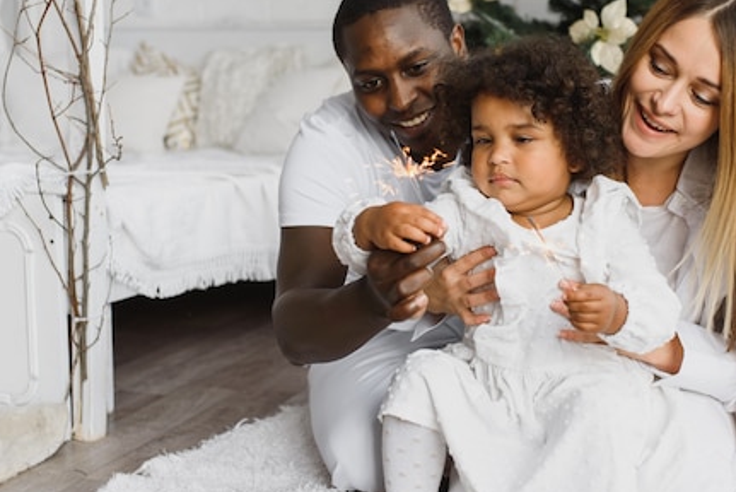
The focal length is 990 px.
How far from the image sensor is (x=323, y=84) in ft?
11.0

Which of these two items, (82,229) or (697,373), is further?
(82,229)

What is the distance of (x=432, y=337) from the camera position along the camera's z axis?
172cm

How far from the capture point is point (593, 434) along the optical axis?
1.21 m

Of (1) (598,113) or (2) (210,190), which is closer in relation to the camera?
(1) (598,113)

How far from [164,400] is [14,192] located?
58 centimetres

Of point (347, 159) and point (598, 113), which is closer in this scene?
point (598, 113)

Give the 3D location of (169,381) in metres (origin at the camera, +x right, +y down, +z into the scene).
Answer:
(-0.46, 0.32, 2.37)

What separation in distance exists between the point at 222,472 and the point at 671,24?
3.38ft

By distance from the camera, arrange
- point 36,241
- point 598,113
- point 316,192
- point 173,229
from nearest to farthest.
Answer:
1. point 598,113
2. point 316,192
3. point 36,241
4. point 173,229

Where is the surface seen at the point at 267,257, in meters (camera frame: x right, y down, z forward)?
(-0.27, 0.03, 2.70)

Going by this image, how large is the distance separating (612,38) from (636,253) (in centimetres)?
135

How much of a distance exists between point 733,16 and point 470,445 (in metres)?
0.71

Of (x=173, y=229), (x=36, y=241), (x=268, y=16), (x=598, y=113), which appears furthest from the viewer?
(x=268, y=16)

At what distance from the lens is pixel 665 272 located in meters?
1.54

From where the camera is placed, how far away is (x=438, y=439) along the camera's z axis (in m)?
1.32

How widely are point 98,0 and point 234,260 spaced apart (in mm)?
864

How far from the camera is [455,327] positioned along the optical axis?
1732 mm

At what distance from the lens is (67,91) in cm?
197

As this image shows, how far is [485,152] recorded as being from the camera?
1.27 meters

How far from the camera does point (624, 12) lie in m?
2.41

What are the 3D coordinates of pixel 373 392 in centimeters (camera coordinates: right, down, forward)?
(1, 23, 159)

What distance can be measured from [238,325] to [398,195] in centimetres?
145
